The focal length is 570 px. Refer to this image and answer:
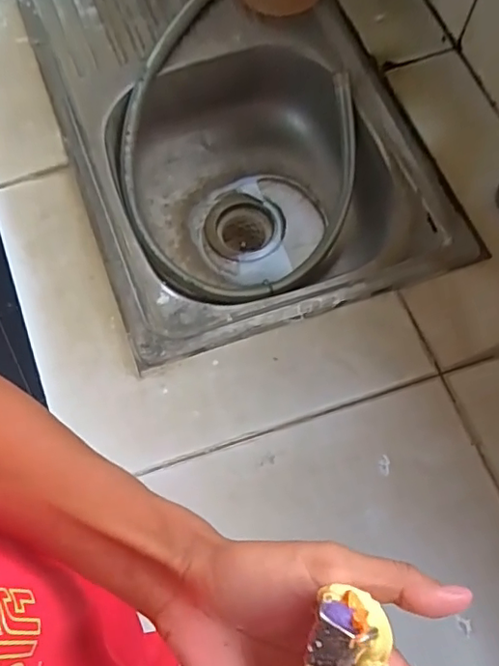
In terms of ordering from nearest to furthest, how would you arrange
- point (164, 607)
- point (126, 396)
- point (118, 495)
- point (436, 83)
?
1. point (164, 607)
2. point (118, 495)
3. point (126, 396)
4. point (436, 83)

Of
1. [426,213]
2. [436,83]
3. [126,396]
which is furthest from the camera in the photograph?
[436,83]

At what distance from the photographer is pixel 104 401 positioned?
0.583 metres

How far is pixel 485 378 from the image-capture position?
613 millimetres

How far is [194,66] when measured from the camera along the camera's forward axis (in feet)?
2.673

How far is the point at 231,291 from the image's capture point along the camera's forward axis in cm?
76.5

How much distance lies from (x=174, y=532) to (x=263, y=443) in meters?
0.318

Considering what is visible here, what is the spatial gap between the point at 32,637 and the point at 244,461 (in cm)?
33.0

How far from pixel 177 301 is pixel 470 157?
385 millimetres

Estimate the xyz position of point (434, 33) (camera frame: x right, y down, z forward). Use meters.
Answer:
(0.219, -0.349, 0.830)

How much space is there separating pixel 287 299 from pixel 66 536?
1.401ft

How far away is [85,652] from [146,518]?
125 millimetres

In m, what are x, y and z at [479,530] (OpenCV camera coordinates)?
(0.218, 0.196, 0.542)

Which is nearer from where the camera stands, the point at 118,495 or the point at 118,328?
the point at 118,495

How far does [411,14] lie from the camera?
0.849 m

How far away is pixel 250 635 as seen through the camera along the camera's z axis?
0.743 feet

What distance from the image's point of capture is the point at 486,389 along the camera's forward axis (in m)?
0.607

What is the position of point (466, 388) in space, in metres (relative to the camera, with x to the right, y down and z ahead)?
(0.218, 0.067, 0.609)

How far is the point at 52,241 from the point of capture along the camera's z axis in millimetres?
668

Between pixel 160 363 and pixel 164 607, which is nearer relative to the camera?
pixel 164 607

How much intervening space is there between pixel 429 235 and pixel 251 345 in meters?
0.248

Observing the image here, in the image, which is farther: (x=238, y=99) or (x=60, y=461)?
(x=238, y=99)

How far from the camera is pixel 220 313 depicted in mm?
645
